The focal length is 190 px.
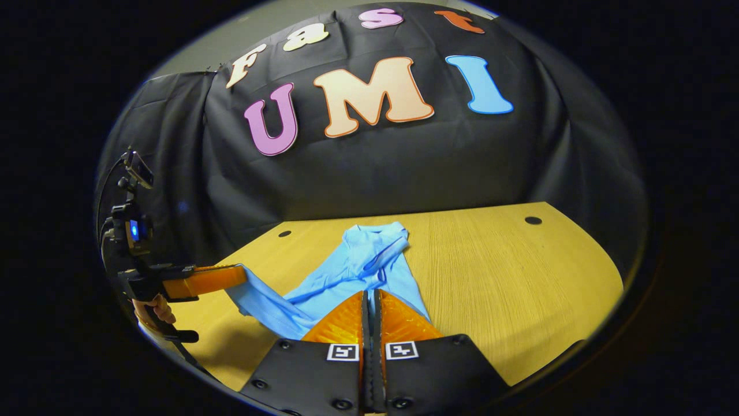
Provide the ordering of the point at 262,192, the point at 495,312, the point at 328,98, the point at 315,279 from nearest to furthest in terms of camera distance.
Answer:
the point at 495,312
the point at 315,279
the point at 328,98
the point at 262,192

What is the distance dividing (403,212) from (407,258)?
0.30 m

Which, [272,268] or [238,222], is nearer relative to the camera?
[272,268]

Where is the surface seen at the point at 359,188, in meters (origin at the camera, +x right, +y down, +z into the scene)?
(-0.036, -0.101, 0.652)

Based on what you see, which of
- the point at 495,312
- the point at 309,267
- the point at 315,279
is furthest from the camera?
the point at 309,267

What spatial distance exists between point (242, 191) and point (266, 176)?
197 mm

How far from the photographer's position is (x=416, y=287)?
28.2 cm

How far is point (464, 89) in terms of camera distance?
0.42 m

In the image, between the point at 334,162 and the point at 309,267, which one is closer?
the point at 309,267

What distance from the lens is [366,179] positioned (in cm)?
63.2

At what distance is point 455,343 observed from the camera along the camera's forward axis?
58 millimetres

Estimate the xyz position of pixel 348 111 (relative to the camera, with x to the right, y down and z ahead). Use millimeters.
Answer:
(-73, -388, 536)

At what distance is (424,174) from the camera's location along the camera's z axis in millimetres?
580

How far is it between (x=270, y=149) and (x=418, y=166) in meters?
0.57

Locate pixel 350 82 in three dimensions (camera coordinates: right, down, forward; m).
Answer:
(-0.070, -0.517, 0.493)

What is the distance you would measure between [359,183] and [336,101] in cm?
35.0

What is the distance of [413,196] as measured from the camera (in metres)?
0.62

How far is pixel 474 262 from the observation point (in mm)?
308

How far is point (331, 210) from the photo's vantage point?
718 millimetres

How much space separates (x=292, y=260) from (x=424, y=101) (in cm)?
68.2

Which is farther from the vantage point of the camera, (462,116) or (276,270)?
(462,116)

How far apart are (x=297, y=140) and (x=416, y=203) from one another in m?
0.51

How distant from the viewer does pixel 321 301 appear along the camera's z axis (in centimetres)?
29.0
